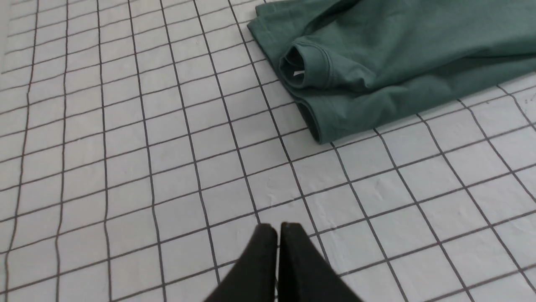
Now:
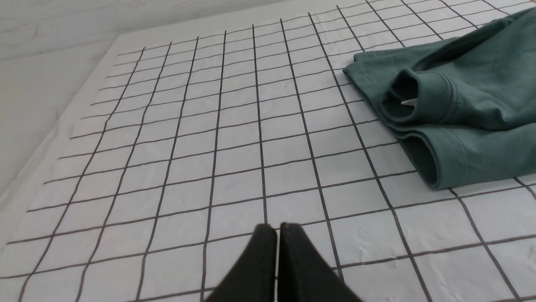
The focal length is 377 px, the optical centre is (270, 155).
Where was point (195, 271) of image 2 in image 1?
[150, 229]
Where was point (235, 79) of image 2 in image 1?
[147, 36]
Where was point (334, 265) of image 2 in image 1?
[252, 210]
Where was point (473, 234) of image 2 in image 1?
[343, 175]
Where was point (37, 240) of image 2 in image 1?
[4, 221]
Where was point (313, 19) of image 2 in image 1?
out of view
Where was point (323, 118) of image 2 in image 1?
[235, 80]
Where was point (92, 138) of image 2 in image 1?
[18, 113]
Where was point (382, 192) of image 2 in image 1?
[284, 149]
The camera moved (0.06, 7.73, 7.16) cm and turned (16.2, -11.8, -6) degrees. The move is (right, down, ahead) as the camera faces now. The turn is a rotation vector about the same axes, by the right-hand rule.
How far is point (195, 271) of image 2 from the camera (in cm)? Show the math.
Same point in image 1: (150, 229)
Lens distortion: small
Without the rotation = (150, 229) rotated by (-16.2, 11.8, 6) degrees = (211, 333)
Disparity in y = 333 − 271 = 62 px
Pixels from centre = 333 − 155 = 178 px
Depth = (focal length × move down − pixels from centre × move ahead) ÷ disparity = (377 × 7.73 − 178 × 7.16) ÷ 62 = (2914.21 − 1274.48) ÷ 62 = 1639.73 ÷ 62 = 26.4 cm
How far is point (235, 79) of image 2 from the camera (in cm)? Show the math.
Same point in image 1: (147, 36)
Lens distortion: small
Without the rotation = (147, 36) rotated by (-16.2, 11.8, 6) degrees = (239, 142)
Disparity in y = 142 − 79 = 63 px
Pixels from centre = 142 − 155 = -13 px
Depth = (focal length × move down − pixels from centre × move ahead) ÷ disparity = (377 × 7.73 − (-13) × 7.16) ÷ 63 = (2914.21 − (-93.08)) ÷ 63 = 3007.29 ÷ 63 = 47.7 cm
